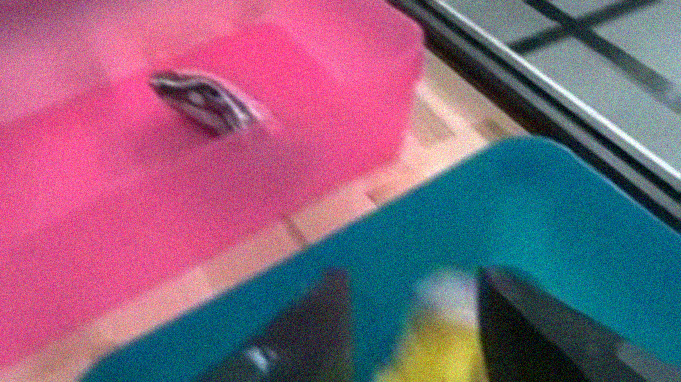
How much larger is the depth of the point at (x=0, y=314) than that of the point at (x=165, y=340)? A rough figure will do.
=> About 5 centimeters.
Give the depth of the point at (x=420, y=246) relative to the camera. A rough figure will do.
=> About 22 centimeters.
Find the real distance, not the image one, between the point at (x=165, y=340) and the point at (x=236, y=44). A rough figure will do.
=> About 26 centimeters.
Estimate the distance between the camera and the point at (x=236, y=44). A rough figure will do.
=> About 39 centimeters.
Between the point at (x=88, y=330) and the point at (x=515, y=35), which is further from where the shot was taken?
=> The point at (x=515, y=35).
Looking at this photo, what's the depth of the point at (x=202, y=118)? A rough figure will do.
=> About 32 centimeters.
